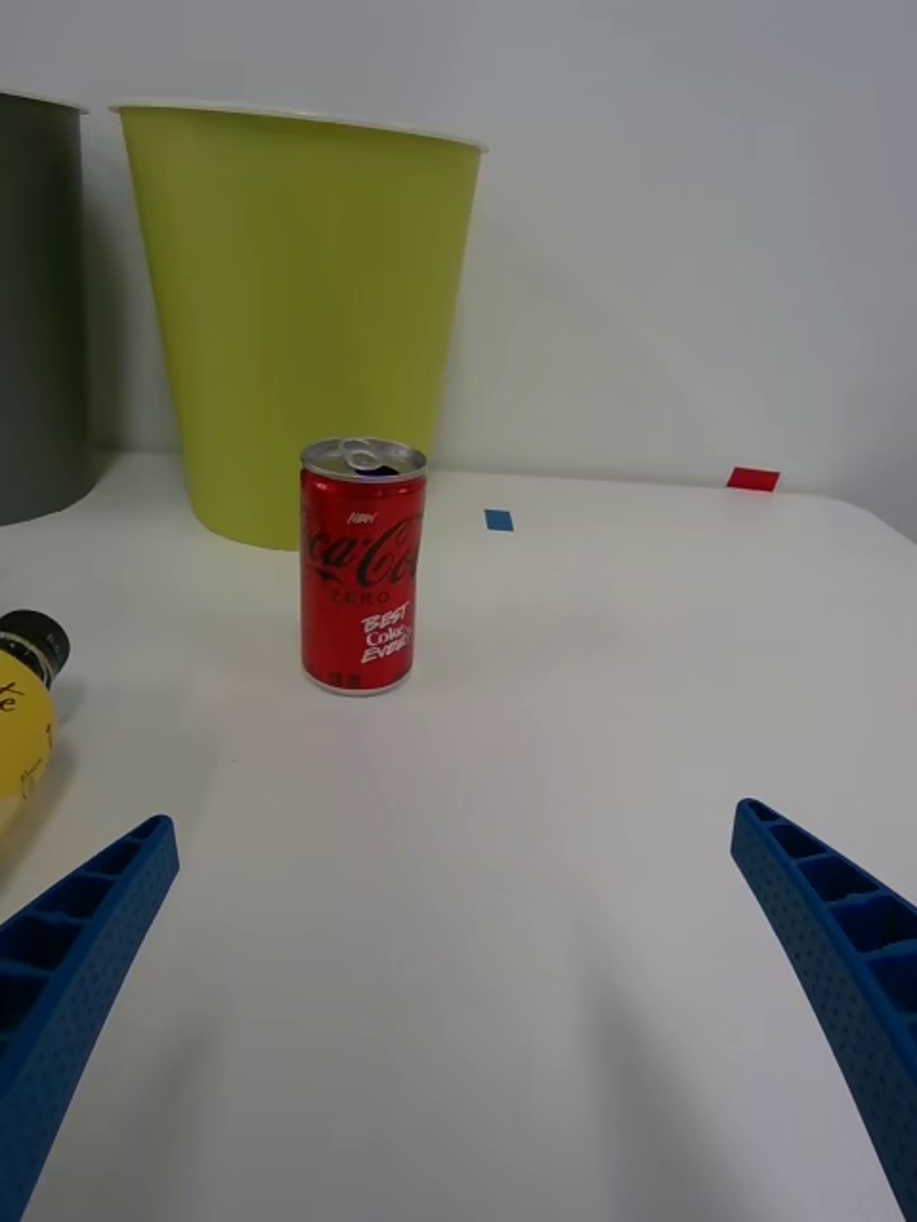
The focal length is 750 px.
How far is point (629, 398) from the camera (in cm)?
61.1
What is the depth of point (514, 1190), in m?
0.17
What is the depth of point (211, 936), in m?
0.23
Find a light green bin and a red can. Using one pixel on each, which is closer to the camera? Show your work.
Light green bin: pixel (308, 327), depth ≈ 39.4 cm
Red can: pixel (362, 568), depth ≈ 30.5 cm
Compare the depths: 30.5 < 39.4
Closer: red can
